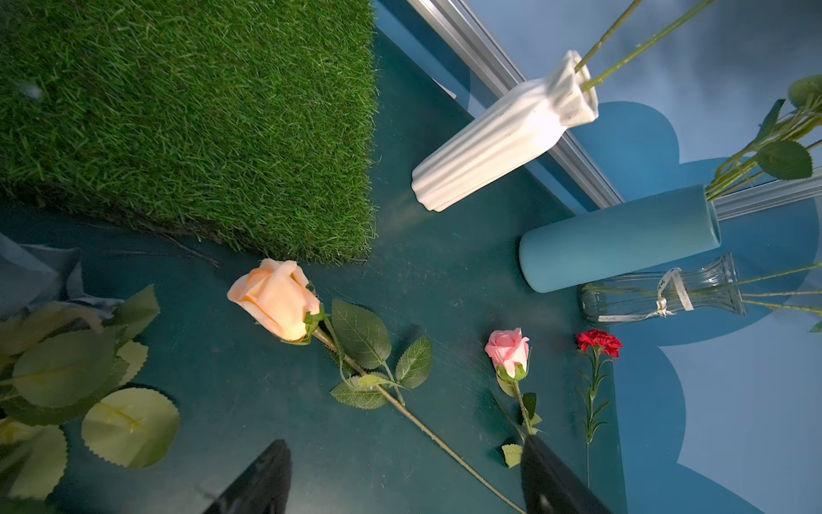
Distance to the camera of the white ribbed vase at pixel (546, 106), compared with the blue vase at pixel (632, 236): closer.
the on-screen vertical direction for getting the blue vase at pixel (632, 236) to the white ribbed vase at pixel (546, 106) is up
To reach the horizontal middle of the picture, the white ribbed vase at pixel (546, 106) must slide left.
The correct sideways move for the gripper to avoid the blue vase at pixel (632, 236) is to the left.
